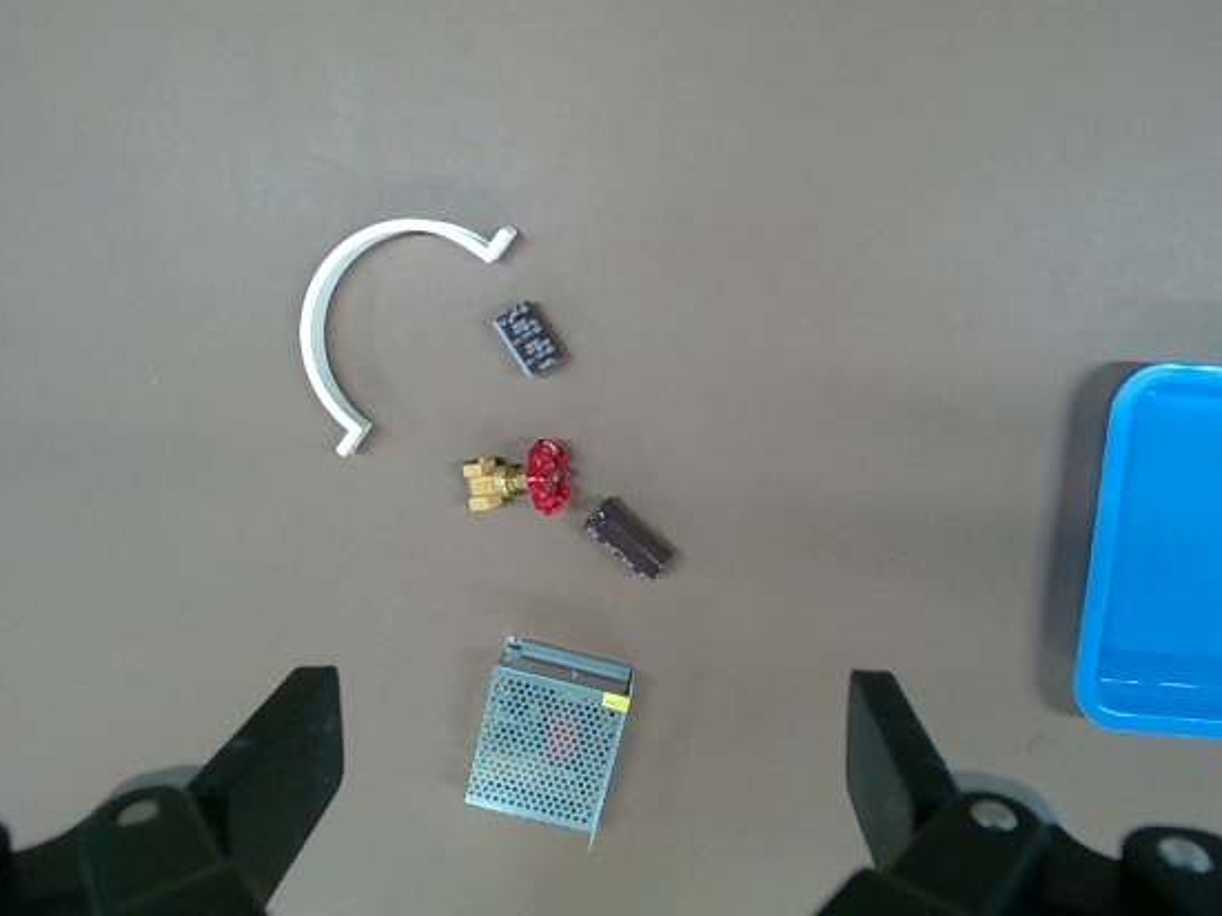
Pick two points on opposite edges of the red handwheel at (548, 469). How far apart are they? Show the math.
True size ≈ 5.0 cm
Opposite edges: (548, 440), (548, 513)
Apparent size = 513 − 440 = 73 px
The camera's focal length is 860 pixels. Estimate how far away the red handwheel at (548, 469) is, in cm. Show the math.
Distance = focal length × true size / apparent size = 860 × 5.0 / 73 = 58.9 cm
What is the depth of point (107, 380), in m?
0.627
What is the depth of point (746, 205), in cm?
59.8
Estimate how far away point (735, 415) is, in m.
0.617
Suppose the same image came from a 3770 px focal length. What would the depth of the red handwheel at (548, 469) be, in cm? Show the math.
Distance = focal length × true size / apparent size = 3770 × 5.0 / 73 = 258.2 cm
